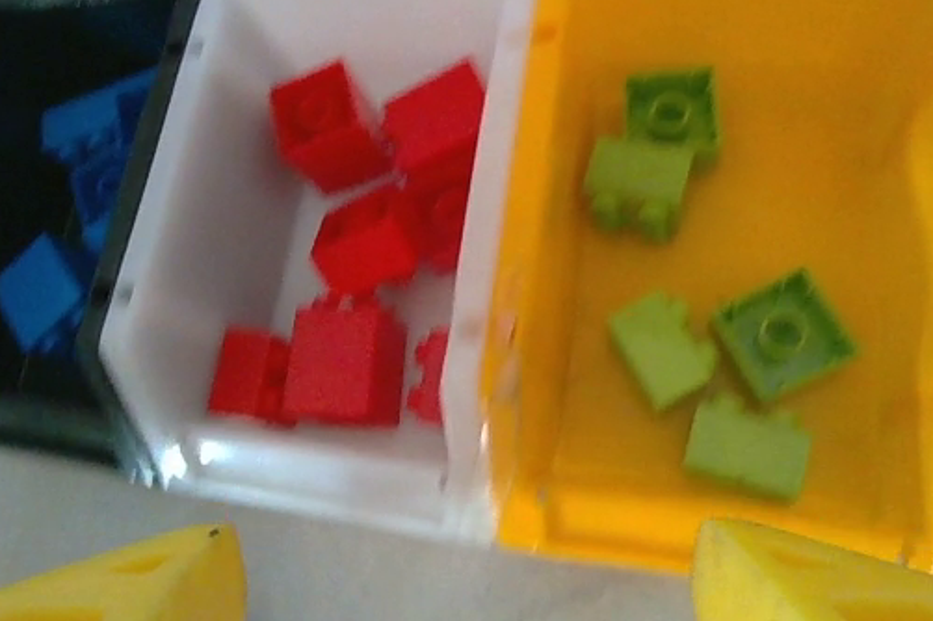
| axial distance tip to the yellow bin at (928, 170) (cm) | 12.6 |
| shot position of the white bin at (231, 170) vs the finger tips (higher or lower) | higher |
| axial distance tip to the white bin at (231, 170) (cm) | 18.4 |
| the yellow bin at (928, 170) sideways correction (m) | right: 0.129 |
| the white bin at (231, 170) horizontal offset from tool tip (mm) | left: 82 |
